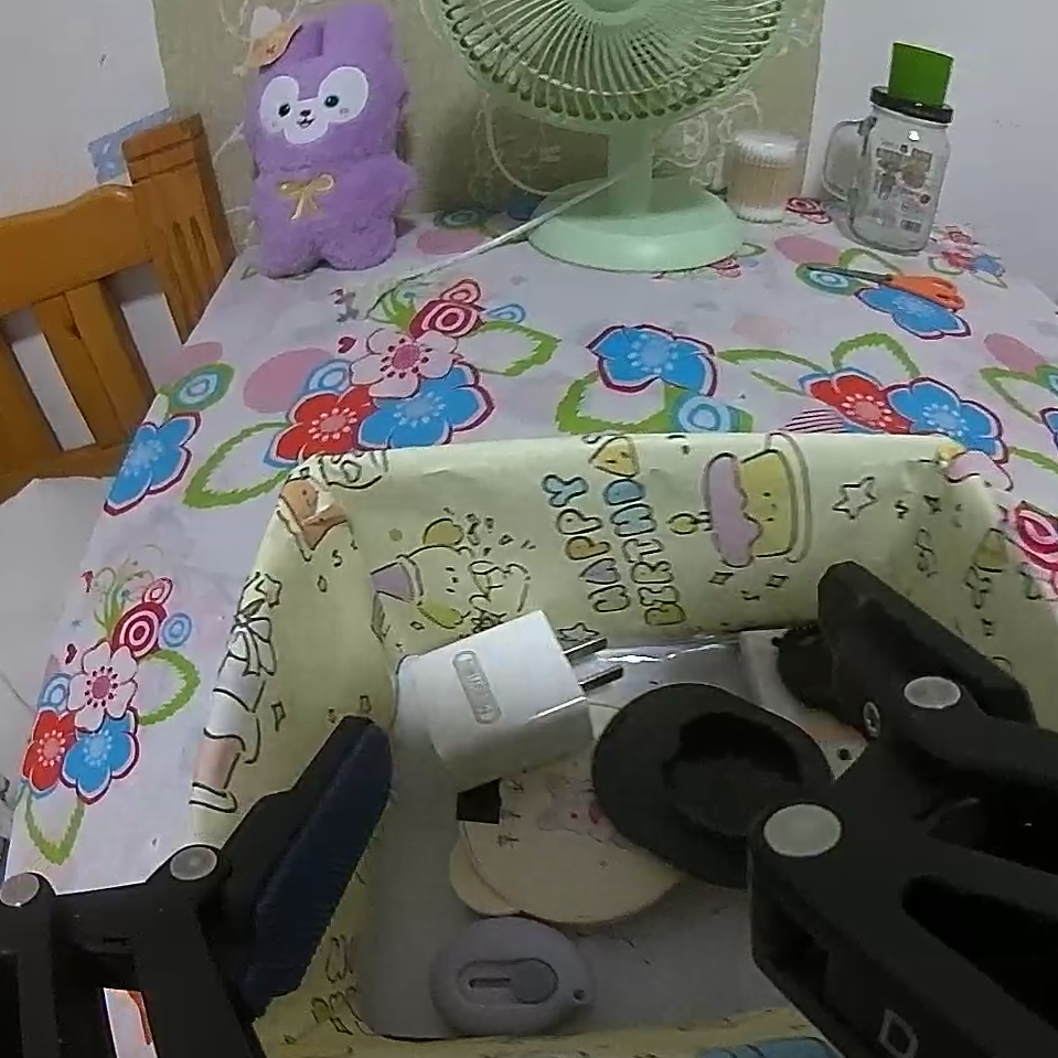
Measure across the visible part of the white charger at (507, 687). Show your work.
True size ≈ 4.3 cm
Endpoints: (487, 630), (535, 765)
Size in pixels = √((535 − 487)² + (765 − 630)²) = 143 px
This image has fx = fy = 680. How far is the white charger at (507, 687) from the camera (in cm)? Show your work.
Depth = focal length × true size ÷ size in pixels = 680 × 4.3 ÷ 143 = 20.4 cm
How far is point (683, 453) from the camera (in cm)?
18.0
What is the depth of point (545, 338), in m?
0.39
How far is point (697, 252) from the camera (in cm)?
46.8
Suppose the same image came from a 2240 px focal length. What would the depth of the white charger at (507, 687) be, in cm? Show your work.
Depth = focal length × true size ÷ size in pixels = 2240 × 4.3 ÷ 143 = 67.4 cm
